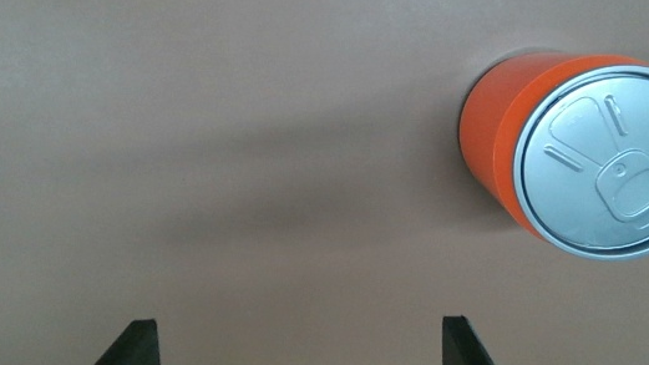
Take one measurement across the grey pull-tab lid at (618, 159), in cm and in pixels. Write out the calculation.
Physical size ≈ 16.2 cm
Edges: (618, 66), (618, 257)
Apparent size = 257 - 66 = 191 px
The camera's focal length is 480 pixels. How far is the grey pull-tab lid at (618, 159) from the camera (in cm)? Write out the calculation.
Distance from the camera = focal length × physical size / apparent size = 480 × 16.2 / 191 = 40.7 cm
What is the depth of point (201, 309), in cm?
67.7
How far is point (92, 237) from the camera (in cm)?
66.5
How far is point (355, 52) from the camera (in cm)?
58.8
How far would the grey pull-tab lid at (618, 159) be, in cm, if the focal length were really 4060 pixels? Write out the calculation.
Distance from the camera = focal length × physical size / apparent size = 4060 × 16.2 / 191 = 344.4 cm
